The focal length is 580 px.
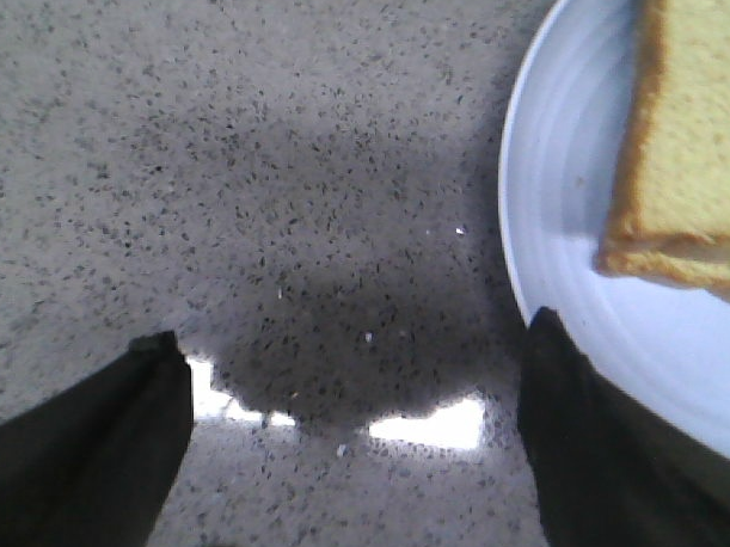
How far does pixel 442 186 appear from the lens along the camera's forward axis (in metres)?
0.226

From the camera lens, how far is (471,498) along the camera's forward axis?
0.217m

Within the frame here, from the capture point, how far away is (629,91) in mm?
227

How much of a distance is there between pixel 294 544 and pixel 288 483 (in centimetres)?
2.1

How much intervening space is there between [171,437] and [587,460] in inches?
2.63

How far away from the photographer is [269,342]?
218mm

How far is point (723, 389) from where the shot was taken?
222 millimetres

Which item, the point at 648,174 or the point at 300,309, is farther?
the point at 300,309

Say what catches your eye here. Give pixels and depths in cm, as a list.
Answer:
- counter [226,167]: 22.3 cm

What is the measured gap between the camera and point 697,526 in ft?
0.217

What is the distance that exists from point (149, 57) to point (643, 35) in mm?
178

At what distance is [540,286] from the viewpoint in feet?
0.683

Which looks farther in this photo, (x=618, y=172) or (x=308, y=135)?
(x=308, y=135)

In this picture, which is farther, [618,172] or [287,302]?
[287,302]

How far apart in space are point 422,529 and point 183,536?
84 millimetres

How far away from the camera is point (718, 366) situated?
223 mm

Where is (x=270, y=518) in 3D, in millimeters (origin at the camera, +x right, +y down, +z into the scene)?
(-33, 87, 213)

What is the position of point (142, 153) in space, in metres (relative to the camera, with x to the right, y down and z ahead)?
(-0.084, -0.046, 0.222)
